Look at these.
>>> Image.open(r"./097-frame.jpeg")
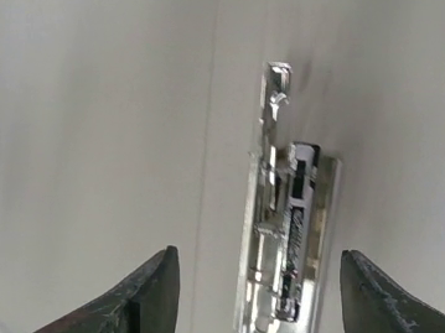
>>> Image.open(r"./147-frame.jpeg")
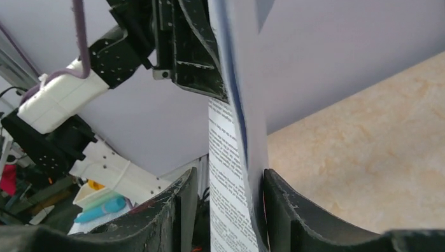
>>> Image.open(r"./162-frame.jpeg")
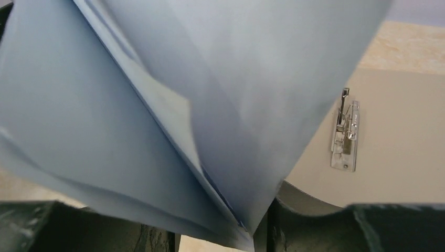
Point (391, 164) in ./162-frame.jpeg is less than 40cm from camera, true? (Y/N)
Y.

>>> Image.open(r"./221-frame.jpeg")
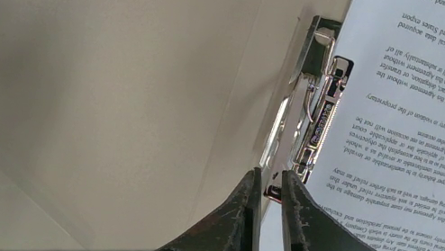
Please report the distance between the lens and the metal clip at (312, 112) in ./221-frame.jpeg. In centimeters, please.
I'd estimate 19.7cm.

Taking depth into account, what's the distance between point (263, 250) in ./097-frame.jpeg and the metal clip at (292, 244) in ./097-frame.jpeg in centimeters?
It comes to 1.3cm.

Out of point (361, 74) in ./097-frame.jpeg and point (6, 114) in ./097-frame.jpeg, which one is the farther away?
Point (6, 114) in ./097-frame.jpeg is the farther one.

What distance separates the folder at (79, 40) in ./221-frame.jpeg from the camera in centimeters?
I'd say 19.0cm.

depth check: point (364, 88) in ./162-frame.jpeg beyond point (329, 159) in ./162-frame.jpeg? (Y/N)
Y.

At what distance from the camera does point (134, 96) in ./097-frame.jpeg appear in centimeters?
Roughly 23.6cm.

